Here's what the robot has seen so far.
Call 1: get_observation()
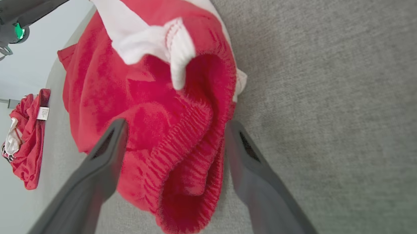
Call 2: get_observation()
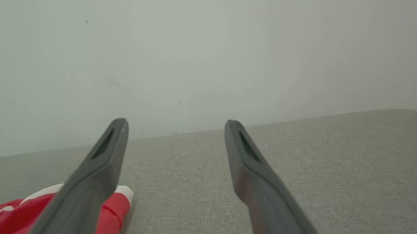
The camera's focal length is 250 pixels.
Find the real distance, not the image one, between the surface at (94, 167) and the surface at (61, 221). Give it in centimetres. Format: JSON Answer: {"result_cm": 2.1}
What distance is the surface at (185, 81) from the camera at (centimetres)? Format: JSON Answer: {"result_cm": 62.6}
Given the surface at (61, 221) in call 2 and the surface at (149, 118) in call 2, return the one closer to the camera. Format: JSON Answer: {"result": "surface at (61, 221) in call 2"}
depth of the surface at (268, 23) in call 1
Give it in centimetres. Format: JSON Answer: {"result_cm": 13.9}
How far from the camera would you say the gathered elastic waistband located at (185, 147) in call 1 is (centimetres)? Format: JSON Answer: {"result_cm": 12.2}
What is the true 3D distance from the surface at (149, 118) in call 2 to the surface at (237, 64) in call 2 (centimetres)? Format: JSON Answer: {"result_cm": 27.2}
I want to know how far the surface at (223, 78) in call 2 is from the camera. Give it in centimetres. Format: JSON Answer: {"result_cm": 62.3}
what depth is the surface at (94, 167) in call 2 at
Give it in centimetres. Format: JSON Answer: {"result_cm": 7.9}
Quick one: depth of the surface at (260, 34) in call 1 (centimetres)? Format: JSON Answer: {"result_cm": 14.1}
